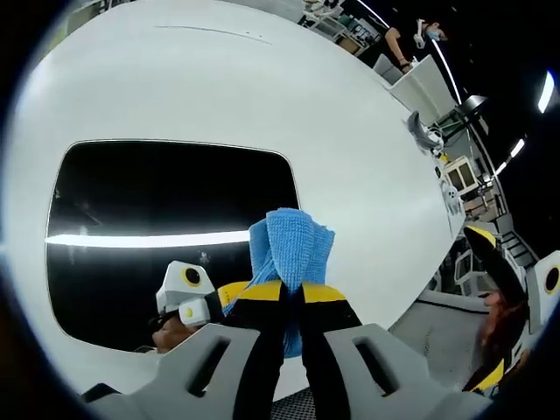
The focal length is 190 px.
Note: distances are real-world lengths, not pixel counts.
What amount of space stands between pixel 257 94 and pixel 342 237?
0.210 meters

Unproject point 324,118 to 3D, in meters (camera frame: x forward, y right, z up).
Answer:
(0.267, 0.058, 0.140)

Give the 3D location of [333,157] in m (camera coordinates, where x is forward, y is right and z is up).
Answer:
(0.237, 0.062, 0.067)

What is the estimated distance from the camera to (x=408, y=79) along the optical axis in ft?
2.280

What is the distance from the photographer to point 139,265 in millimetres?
90

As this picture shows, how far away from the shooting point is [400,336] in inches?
6.76

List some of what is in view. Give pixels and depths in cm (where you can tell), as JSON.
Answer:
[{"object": "folded blue cleaning cloth", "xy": [291, 249], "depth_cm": 11.9}, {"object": "white table", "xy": [262, 96], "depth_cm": 21.7}, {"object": "dark rectangular mirror", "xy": [157, 227]}]

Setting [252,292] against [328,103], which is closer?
[252,292]

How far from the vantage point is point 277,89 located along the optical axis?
24.1cm

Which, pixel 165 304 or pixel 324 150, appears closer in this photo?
pixel 165 304

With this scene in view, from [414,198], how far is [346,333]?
0.395 m

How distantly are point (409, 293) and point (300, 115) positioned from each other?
1.033ft

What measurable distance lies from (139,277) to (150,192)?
0.063 metres

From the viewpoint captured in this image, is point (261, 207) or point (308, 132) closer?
point (261, 207)

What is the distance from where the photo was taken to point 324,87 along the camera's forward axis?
0.332m

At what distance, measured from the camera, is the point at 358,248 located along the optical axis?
19.5cm

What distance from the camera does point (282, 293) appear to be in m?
0.102

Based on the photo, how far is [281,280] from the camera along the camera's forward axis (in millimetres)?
113
